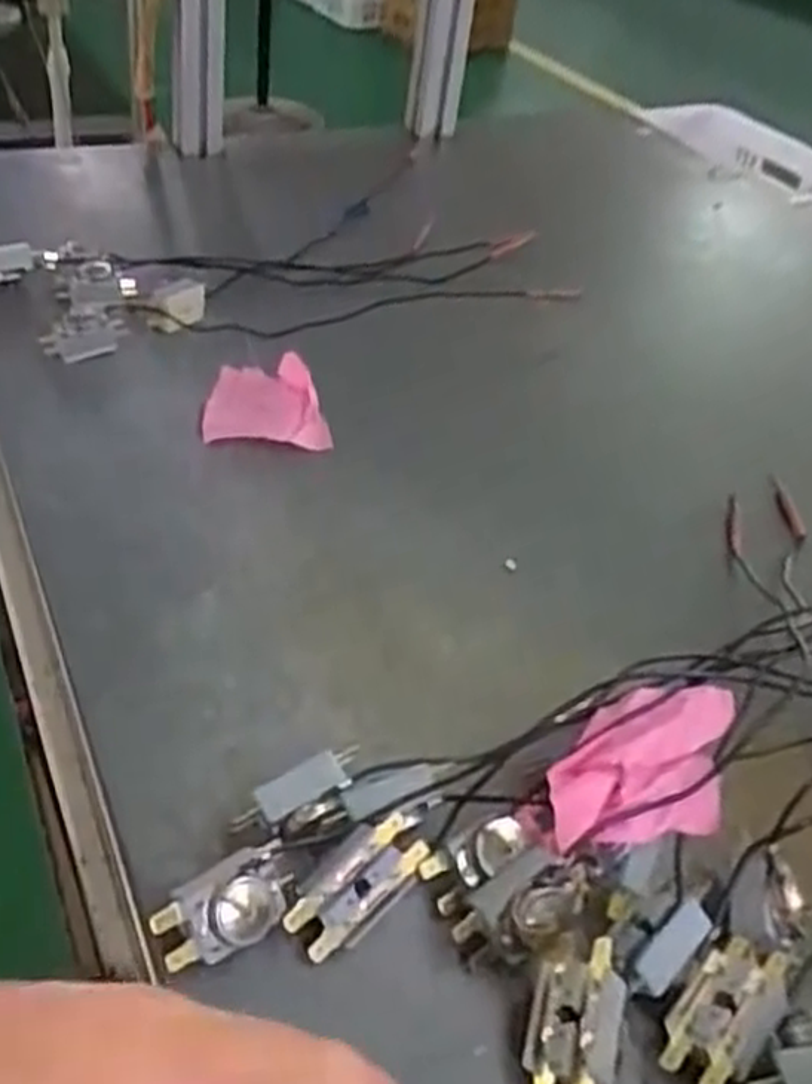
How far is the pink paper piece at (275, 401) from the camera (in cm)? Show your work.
Edges: (200, 429), (329, 429)
Physical size ≈ 8.4 cm
Apparent size = 329 - 200 = 129 px
Focal length ≈ 1040 px
Distance = focal length × physical size / apparent size = 1040 × 8.4 / 129 = 67.7 cm
